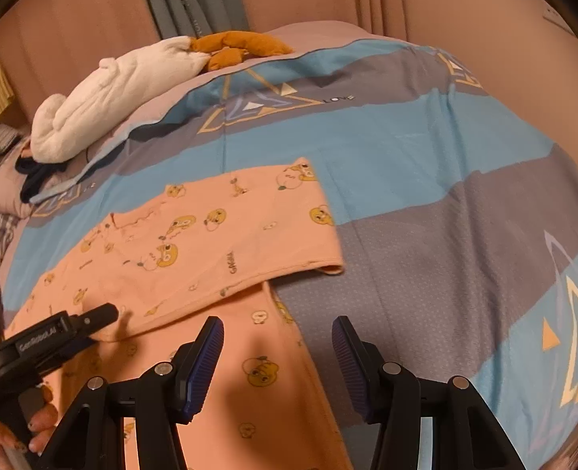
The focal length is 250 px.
[request] Which one's further back, the spot at pixel (335,164) or the spot at pixel (291,84)?
[reply] the spot at pixel (291,84)
[request] Which one's further back, the spot at pixel (407,265) or the spot at pixel (97,206)?
[reply] the spot at pixel (97,206)
[request] Which one's further back, the spot at pixel (405,299) or the spot at pixel (70,227)?
[reply] the spot at pixel (70,227)
[request] Tell me the distance from the viewpoint to the spot at pixel (242,119).
[reply] approx. 423 mm
[request] What is the true 3D distance from the spot at pixel (97,206) to the spot at pixel (242,119)?
[reply] approx. 311 mm
